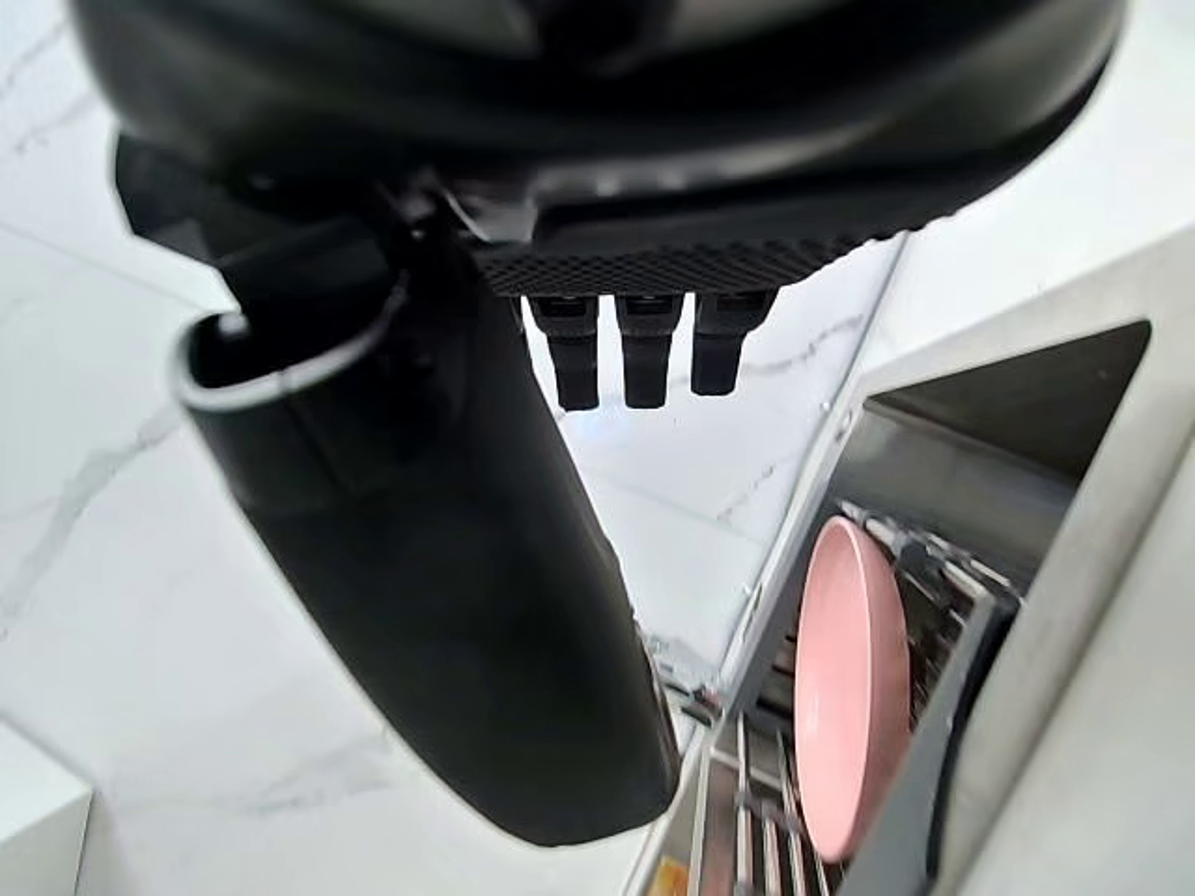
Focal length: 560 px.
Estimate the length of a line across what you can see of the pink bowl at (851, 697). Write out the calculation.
Physical size ≈ 15.4 cm
Edge pixels: (846, 856), (857, 528)
Apparent size = √((857 − 846)² + (856 − 528)²) = 328 px
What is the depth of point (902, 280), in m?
0.524
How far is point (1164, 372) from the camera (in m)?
0.106
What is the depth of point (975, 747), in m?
0.122
